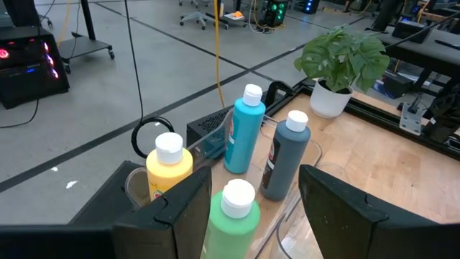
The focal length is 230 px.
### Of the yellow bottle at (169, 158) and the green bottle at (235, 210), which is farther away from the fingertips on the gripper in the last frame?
yellow bottle

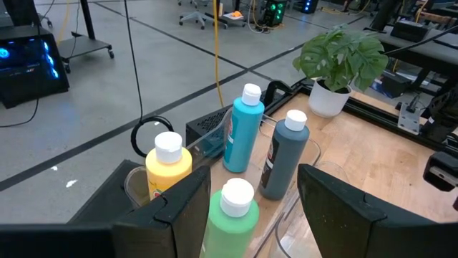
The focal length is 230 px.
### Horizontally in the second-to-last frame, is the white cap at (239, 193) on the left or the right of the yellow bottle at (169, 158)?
right

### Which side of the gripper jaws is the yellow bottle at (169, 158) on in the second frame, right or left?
left

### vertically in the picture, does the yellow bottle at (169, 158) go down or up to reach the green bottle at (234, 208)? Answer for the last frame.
down

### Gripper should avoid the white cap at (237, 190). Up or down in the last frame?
up

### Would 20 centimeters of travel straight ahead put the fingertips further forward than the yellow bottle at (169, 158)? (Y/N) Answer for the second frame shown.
Y

